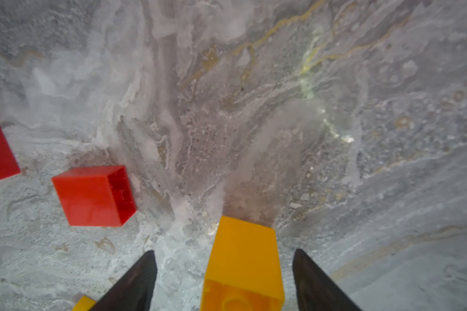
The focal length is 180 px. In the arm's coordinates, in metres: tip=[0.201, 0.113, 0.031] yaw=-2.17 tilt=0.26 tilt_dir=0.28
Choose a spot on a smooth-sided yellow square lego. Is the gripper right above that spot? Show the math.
Smooth-sided yellow square lego: pixel (242, 265)
Where the gripper would land: (220, 260)
Error right in the picture ~ 0.011 m
Error up in the picture ~ 0.010 m (measured in the arm's xy plane; from this camera angle, the point appears below the landing spot)
Picture right, in the arm's axes = (cos(yaw), sin(yaw)) = (cos(-2.17), sin(-2.17)) = (-0.564, -0.826)
Picture up, in the arm's axes = (-sin(yaw), cos(yaw)) = (0.826, -0.564)
Move = error right * picture right + error up * picture up = 0.011 * (-0.564, -0.826) + 0.010 * (0.826, -0.564) = (0.002, -0.015) m
Target = tip + move = (0.201, 0.113) + (0.002, -0.015) = (0.203, 0.098) m
Length of the move = sqrt(0.002**2 + (-0.015)**2) = 0.015 m
Lined up (within 0.02 m)? 0.015 < 0.02, so yes
